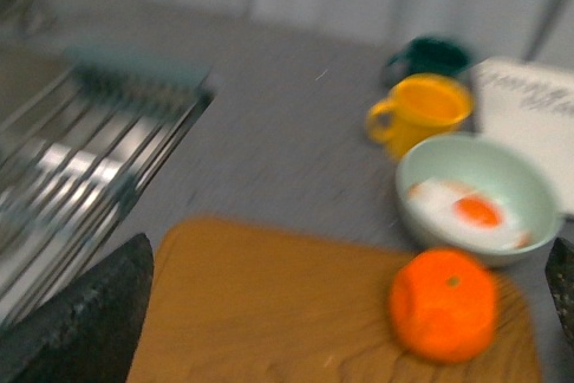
Looking at the dish rack and the orange, what sits nearer the lens is the orange.
The distance of the dish rack at (32, 169) from the orange at (443, 305) is about 44.6 cm.
A grasp on the orange requires a jaw opening of about 7.2 cm.
